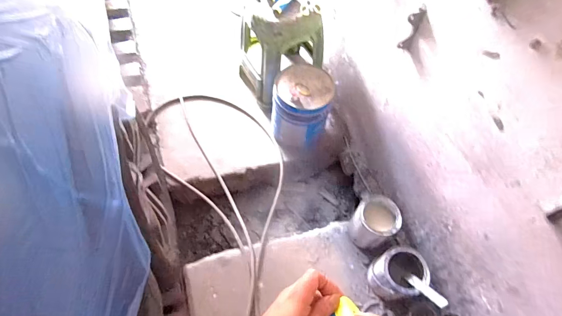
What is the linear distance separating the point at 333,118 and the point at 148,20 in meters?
1.337

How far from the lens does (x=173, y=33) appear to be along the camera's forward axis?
2.055m

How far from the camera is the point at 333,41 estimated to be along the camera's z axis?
63.05 inches

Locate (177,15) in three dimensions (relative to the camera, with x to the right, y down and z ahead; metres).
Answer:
(-0.680, -0.933, 2.141)

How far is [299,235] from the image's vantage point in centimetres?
141.9

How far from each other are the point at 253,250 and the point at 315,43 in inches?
39.46

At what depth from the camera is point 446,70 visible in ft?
3.182

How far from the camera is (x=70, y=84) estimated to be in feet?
1.859

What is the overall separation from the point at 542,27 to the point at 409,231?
2.946 ft

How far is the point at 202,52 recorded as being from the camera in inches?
78.07

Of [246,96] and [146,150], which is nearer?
[146,150]

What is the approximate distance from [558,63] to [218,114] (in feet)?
4.550

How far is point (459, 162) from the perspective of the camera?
101.7 centimetres

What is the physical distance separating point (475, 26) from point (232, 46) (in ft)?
4.778

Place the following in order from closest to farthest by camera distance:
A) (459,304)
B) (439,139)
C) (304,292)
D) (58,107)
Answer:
(304,292)
(58,107)
(439,139)
(459,304)

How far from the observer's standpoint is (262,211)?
1675 millimetres

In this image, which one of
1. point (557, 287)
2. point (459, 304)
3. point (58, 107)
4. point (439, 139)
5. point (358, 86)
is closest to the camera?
point (58, 107)

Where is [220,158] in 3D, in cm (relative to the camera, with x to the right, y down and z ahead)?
(-28.7, 0.1, 156.0)

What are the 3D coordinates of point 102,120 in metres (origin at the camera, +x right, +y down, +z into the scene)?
(-0.334, -0.069, 0.613)

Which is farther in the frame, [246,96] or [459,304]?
[246,96]

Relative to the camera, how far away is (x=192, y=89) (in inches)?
71.41

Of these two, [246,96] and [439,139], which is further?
[246,96]

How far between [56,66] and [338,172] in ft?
4.763
